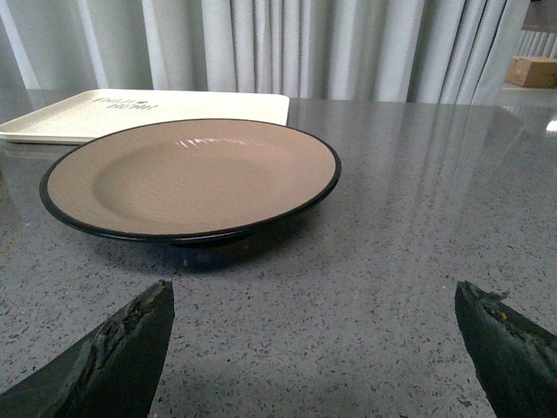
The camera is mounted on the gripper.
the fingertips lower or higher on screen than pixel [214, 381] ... higher
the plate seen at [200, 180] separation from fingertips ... 9.2 in
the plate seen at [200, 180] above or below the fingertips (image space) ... above
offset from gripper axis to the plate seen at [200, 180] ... left by 3.1 in, down by 2.4 in
